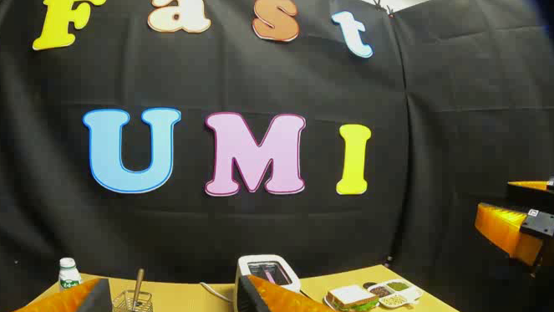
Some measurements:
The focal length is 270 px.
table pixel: (191, 307)
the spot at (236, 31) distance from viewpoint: 90.9 cm
